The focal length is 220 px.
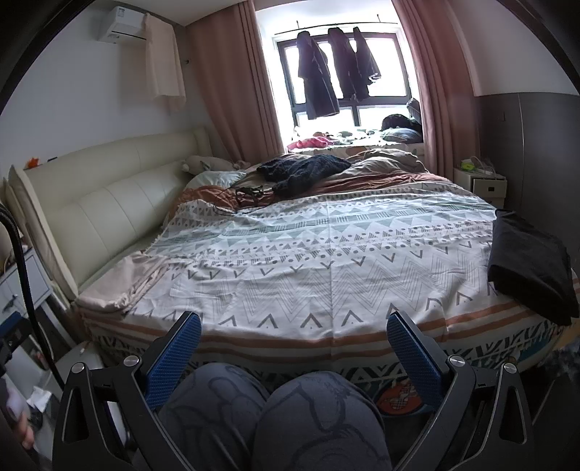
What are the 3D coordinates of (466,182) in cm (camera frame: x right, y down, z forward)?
(132.5, -51.3, 127.0)

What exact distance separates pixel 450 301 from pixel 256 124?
6.094 feet

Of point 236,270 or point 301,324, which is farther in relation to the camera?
point 236,270

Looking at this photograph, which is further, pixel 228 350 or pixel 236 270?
pixel 236 270

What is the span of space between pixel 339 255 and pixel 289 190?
0.683 m

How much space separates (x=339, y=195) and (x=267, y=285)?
0.682 meters

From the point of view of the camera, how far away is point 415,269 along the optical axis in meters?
0.452

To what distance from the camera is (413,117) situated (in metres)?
1.656

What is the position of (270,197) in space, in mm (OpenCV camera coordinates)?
(-124, -281, 1191)

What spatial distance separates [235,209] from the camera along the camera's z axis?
1182 millimetres

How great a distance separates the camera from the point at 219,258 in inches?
27.07

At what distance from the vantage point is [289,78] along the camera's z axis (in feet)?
7.197

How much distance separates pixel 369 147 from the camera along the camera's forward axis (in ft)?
5.546

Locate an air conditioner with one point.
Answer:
(121, 24)

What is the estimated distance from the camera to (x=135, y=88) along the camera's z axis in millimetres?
991

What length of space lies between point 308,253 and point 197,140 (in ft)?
5.665

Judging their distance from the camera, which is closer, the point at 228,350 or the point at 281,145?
the point at 228,350

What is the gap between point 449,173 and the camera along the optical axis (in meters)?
1.441
